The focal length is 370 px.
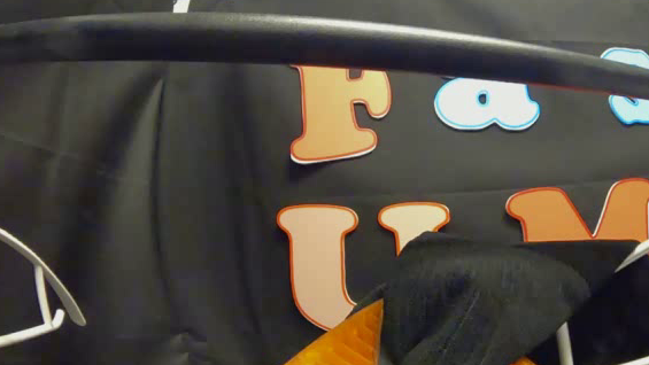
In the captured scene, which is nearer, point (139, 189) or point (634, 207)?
point (634, 207)

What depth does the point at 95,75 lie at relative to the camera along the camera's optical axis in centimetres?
62.0

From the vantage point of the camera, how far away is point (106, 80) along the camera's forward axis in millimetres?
658

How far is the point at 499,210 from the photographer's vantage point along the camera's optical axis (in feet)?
2.17

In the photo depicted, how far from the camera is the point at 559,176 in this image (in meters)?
0.64

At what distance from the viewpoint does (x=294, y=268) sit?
73.0 cm

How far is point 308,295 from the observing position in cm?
71.2

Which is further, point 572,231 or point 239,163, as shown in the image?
point 239,163

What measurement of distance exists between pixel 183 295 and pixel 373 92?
65.6cm

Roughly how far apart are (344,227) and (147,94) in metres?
0.58

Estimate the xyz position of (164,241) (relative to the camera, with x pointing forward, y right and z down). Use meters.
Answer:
(0.747, -0.353, 0.156)

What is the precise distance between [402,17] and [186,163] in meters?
0.64

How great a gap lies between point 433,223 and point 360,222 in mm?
143

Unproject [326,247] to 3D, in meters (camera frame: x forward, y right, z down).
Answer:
(0.721, 0.001, 0.146)

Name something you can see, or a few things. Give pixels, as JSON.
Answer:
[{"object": "rail", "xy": [317, 43]}, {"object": "black knitted garment", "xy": [466, 307]}]

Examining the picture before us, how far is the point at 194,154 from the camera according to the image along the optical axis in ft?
2.62

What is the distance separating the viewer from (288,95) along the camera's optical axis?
80.2cm
